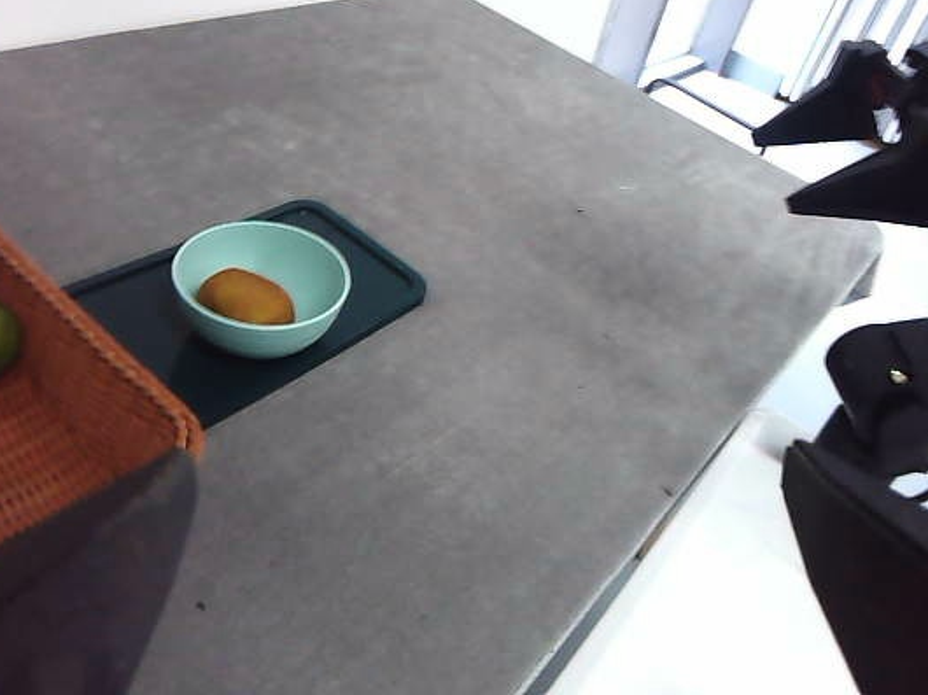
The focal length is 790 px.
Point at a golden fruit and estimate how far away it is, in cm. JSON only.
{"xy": [247, 298], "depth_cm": 54.9}
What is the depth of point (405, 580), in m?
0.471
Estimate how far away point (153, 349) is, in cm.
56.0
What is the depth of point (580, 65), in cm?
116.6
